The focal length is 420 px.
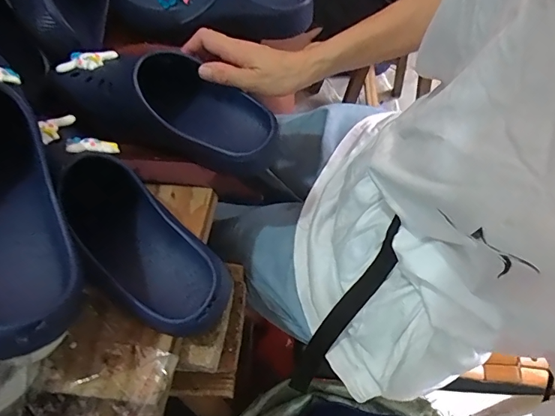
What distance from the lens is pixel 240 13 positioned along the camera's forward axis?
1.850 feet

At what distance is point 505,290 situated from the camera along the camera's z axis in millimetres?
277

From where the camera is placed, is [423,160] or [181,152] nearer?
[423,160]

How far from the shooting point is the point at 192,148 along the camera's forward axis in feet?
1.513

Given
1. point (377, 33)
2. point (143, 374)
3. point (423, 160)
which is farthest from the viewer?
point (377, 33)

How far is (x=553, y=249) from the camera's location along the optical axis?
0.201 metres

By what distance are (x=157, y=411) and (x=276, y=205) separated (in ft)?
1.119

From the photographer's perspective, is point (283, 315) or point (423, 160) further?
point (283, 315)

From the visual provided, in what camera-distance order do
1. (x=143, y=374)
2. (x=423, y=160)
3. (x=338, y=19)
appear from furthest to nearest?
(x=338, y=19) → (x=143, y=374) → (x=423, y=160)

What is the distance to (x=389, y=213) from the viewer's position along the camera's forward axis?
0.428 metres

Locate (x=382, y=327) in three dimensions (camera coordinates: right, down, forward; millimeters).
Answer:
(113, 128, 440)

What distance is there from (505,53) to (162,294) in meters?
0.320

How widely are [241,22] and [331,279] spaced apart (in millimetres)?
356

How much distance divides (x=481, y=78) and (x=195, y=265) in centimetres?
27.5

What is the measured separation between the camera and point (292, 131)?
680 mm

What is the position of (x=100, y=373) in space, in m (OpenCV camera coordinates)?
(-0.144, 0.136, 0.350)

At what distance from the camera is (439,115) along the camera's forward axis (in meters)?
0.256

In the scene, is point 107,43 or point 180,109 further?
point 107,43

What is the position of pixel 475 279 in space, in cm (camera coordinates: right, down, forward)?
(15.6, 5.6, 32.0)

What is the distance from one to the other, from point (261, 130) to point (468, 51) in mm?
243

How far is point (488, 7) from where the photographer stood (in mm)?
239

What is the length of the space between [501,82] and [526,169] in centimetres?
4.5

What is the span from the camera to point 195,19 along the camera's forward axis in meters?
0.558
